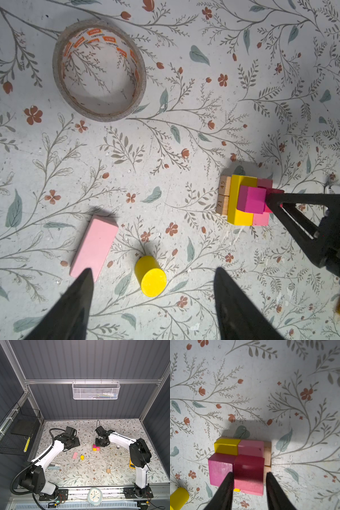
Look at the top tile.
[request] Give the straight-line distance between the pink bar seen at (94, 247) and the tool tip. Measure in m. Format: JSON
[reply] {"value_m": 0.128}
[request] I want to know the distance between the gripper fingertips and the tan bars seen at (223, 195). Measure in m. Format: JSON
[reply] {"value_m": 0.191}
